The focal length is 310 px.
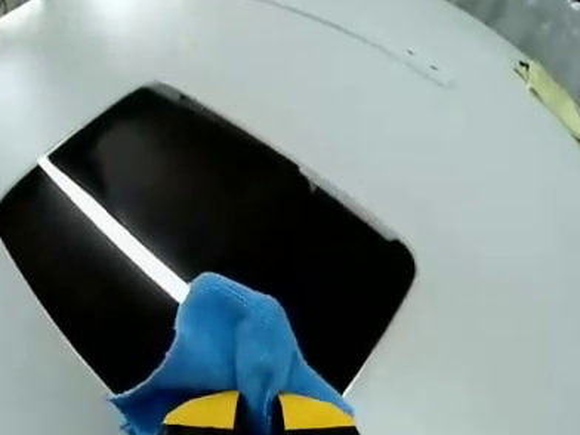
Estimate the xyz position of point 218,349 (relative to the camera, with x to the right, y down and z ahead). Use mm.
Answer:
(-26, 49, 107)

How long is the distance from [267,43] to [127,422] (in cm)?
32.0

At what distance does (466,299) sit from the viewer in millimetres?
172

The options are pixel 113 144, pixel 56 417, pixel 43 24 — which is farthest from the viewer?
pixel 43 24

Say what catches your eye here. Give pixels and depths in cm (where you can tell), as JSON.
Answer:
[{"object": "white table", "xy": [462, 157], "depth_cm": 24.1}, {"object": "dark mirror", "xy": [194, 187]}, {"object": "blue cloth", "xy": [221, 336], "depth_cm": 11.0}]

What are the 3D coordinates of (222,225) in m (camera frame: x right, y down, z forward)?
(-0.035, 0.004, 0.160)

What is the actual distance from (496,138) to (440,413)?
279mm

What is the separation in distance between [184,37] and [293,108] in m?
0.15

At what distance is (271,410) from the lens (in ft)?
0.32

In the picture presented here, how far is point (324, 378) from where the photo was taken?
0.423ft

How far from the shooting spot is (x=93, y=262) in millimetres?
136

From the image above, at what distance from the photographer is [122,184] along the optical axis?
16.2cm

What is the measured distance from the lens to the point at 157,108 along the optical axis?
197mm

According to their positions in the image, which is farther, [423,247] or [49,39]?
[49,39]

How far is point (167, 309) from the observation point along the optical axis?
0.13m

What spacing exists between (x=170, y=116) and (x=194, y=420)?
0.18 metres

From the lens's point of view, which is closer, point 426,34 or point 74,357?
point 74,357

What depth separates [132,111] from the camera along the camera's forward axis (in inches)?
7.61
